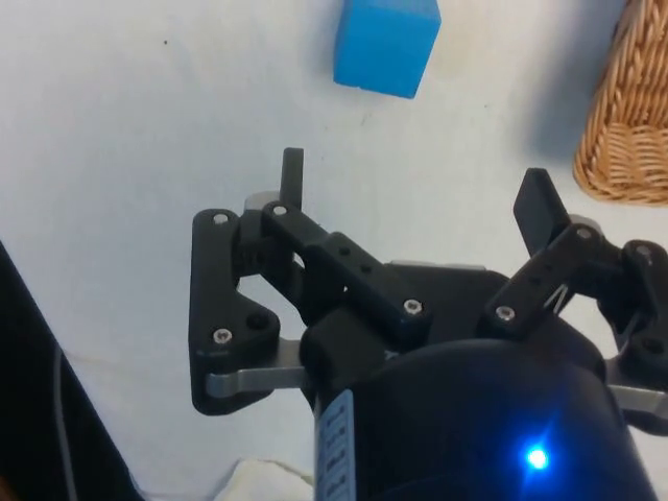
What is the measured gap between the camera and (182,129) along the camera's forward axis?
0.450 metres

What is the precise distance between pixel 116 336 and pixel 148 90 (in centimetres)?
26.2

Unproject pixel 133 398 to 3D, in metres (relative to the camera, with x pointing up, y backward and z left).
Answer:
(-0.142, -0.663, 0.211)

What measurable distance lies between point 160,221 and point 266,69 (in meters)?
0.159

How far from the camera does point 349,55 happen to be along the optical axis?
0.361 metres

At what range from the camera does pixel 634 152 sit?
422mm

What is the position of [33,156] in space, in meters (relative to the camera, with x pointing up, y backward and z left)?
(0.077, -0.467, 0.220)

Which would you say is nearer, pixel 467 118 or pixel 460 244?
pixel 467 118

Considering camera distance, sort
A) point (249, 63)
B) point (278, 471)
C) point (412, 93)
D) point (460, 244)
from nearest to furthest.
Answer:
point (412, 93), point (249, 63), point (460, 244), point (278, 471)

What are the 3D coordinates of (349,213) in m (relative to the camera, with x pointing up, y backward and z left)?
(0.038, -0.498, -0.010)

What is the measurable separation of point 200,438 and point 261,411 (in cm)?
8.9

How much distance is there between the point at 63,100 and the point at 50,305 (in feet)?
0.695

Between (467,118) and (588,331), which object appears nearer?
(467,118)

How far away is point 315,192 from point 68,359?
31.7cm

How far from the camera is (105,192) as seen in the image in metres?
0.488

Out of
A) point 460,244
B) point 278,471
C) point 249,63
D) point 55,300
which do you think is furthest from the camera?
point 278,471

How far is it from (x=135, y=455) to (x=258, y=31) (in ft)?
1.738

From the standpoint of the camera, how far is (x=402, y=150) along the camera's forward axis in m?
0.460

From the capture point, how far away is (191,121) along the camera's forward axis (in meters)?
0.446

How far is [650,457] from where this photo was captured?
731 millimetres

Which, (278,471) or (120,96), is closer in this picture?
(120,96)

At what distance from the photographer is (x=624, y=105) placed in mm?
416

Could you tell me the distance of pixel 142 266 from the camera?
53.8 centimetres
